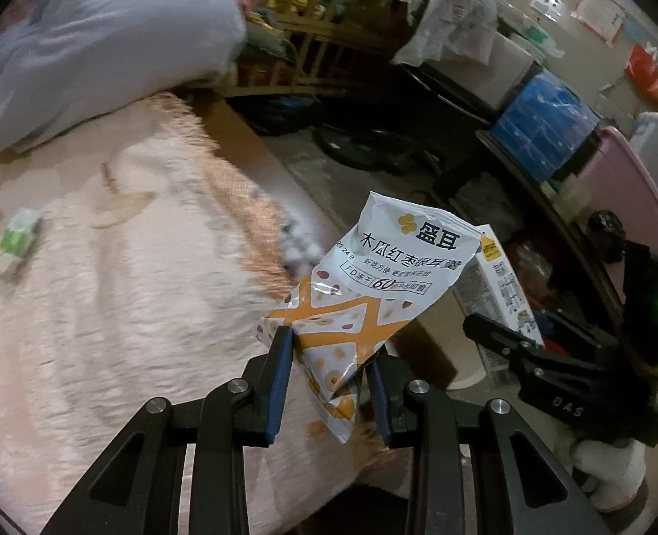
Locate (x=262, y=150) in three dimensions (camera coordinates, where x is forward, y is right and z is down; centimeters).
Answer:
(30.0, -7.9, -13.9)

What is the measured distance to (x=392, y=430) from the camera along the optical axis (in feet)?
0.209

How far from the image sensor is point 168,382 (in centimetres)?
13.8

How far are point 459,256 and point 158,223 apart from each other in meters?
0.220

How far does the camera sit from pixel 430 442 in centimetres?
5.3

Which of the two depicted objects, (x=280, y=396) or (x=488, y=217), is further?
(x=488, y=217)

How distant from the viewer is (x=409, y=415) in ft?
0.224

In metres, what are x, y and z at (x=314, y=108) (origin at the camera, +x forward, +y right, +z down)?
(1.065, -0.062, -0.700)

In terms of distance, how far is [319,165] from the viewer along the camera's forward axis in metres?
1.064

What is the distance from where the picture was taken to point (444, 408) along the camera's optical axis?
0.214 feet

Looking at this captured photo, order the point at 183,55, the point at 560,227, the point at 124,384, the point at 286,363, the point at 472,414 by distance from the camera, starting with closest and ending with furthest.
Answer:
the point at 472,414 → the point at 286,363 → the point at 124,384 → the point at 183,55 → the point at 560,227

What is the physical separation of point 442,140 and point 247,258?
4.433 ft

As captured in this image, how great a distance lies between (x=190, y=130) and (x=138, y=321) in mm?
214

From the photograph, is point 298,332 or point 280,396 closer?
point 280,396

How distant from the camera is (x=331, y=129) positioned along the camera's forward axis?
118.0 cm

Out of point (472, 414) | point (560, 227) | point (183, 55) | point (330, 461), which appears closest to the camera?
point (472, 414)

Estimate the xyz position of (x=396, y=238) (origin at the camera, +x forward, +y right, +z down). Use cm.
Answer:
(10.6, 2.7, -1.2)

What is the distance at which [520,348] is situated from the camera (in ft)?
0.399

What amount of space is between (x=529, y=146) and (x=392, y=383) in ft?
3.319

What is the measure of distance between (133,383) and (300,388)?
11.2 cm

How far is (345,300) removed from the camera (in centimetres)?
10.7

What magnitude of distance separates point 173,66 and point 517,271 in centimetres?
111.8

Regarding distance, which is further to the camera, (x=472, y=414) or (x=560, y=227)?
(x=560, y=227)
